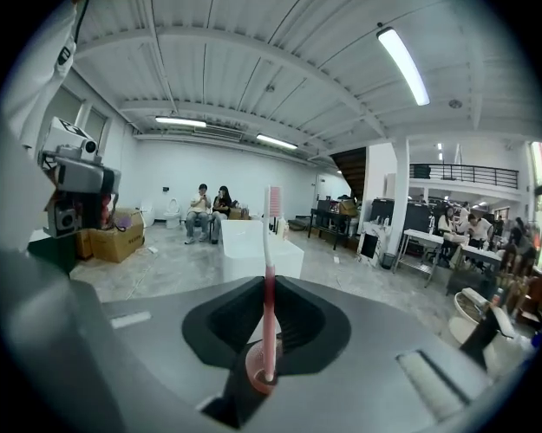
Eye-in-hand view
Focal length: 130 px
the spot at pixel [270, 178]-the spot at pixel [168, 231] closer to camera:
the spot at pixel [168, 231]
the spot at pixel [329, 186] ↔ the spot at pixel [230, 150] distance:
4.4 metres
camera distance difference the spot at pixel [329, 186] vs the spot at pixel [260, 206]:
0.9 metres
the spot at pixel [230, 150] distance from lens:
4.0 metres
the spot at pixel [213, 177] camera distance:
3.9 metres
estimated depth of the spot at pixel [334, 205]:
3.7 metres
